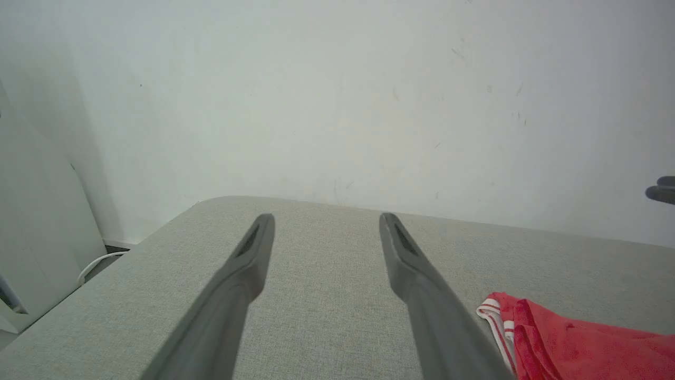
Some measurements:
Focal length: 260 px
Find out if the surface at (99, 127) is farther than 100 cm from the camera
No
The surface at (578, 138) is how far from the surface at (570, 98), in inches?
Roughly 4 in in a straight line.
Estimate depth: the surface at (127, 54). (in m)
The camera is 0.60 m from the surface at (127, 54).
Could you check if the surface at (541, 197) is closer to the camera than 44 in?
Yes
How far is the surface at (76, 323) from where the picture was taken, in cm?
Somewhere near 26 cm.
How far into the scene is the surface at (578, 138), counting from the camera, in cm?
The camera is 55 cm from the surface at (578, 138).
